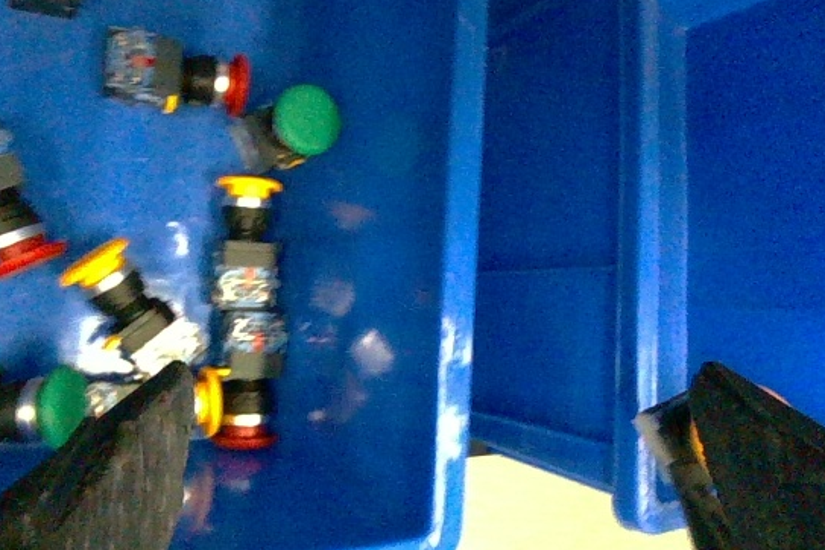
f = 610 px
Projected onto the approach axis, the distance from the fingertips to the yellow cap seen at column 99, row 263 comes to 17.5cm.
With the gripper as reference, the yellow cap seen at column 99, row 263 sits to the left.
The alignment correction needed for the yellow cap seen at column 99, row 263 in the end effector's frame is 14.6cm to the left and 8.7cm down.
